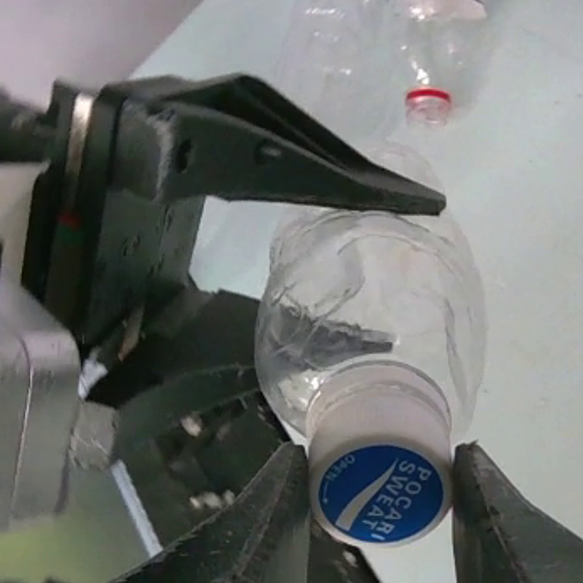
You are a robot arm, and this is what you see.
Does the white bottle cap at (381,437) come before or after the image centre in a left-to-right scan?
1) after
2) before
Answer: 1)
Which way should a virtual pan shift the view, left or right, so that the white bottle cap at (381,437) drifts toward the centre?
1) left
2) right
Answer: 2)
